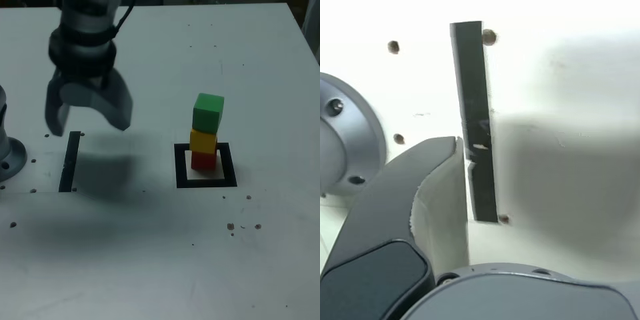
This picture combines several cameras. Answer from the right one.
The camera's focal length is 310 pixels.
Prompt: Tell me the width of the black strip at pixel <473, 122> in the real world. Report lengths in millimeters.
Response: 19 millimeters.

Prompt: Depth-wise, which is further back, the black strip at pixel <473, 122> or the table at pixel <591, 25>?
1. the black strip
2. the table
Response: 1. the black strip

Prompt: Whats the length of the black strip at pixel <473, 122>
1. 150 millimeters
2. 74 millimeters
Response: 1. 150 millimeters

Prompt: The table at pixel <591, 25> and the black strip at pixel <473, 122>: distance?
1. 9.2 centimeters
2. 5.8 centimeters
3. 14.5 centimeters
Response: 1. 9.2 centimeters

